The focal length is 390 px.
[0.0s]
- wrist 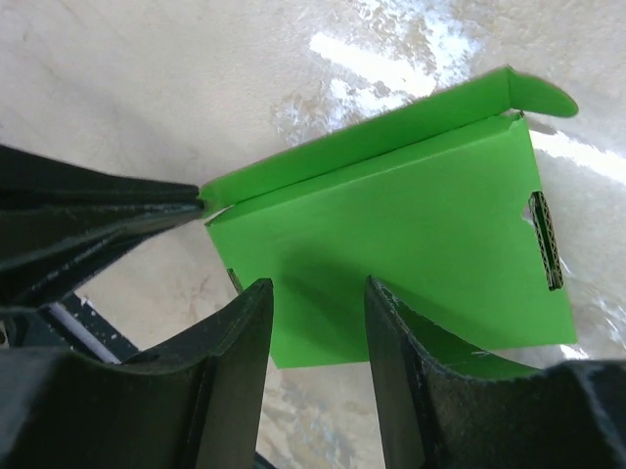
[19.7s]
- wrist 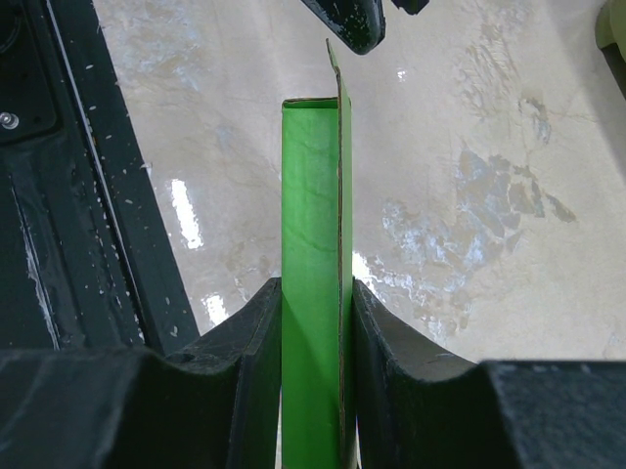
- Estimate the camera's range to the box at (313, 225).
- approx. 128 mm
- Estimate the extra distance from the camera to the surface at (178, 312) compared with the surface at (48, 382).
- approx. 282 mm
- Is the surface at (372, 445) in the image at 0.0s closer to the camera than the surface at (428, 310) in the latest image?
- yes
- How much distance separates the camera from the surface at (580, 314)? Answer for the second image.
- approx. 328 mm
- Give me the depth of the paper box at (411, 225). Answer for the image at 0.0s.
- approx. 140 mm
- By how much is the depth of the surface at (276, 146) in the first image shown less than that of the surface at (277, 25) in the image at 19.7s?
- 148 mm
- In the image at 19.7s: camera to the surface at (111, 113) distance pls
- approx. 333 mm
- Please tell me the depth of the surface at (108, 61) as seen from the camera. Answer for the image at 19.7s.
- approx. 337 mm
